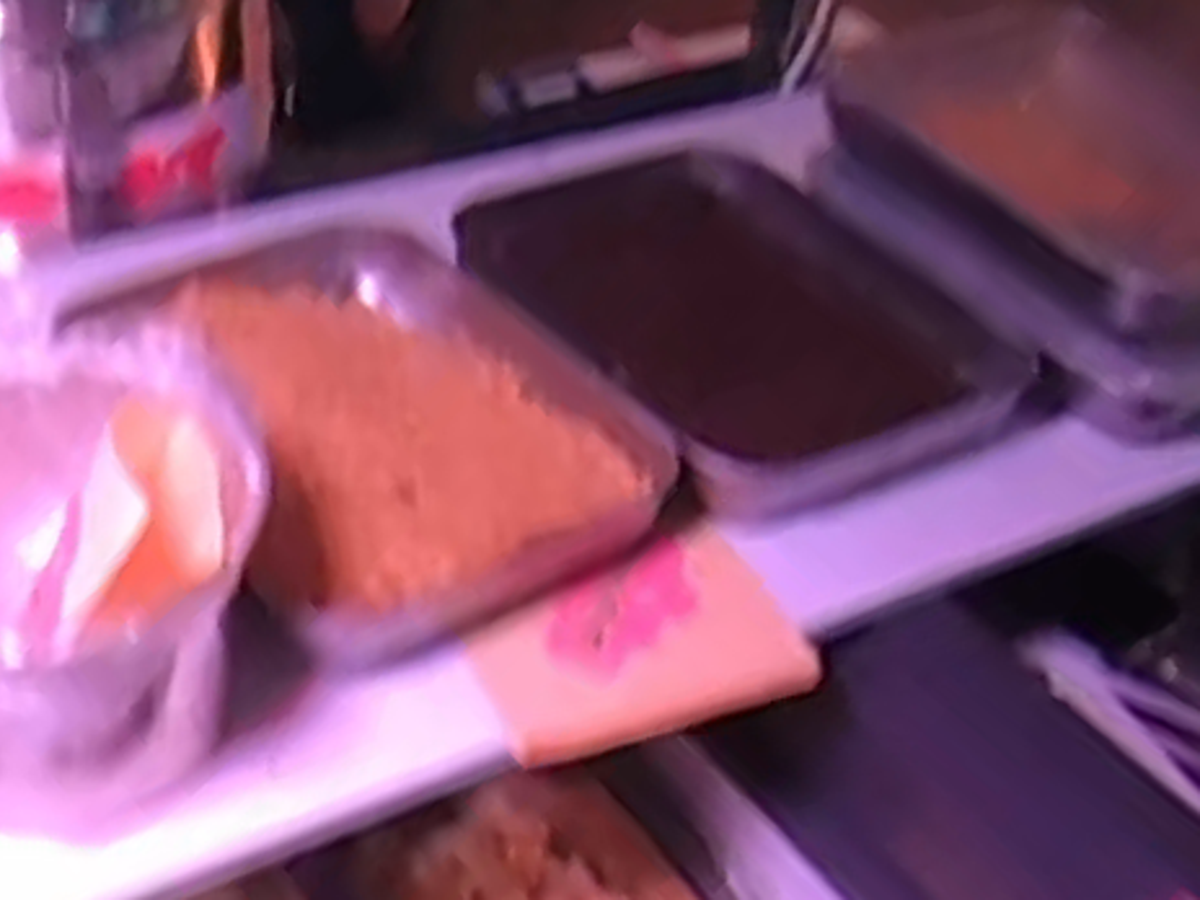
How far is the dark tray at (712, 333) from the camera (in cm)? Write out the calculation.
Endpoints: (457, 218), (1034, 377)
Real size ≈ 29.8 cm
Apparent size = √((1034 - 457)² + (377 - 218)²) = 599 px
Focal length ≈ 1650 px
Distance = focal length × real size / apparent size = 1650 × 29.8 / 599 = 82.1 cm
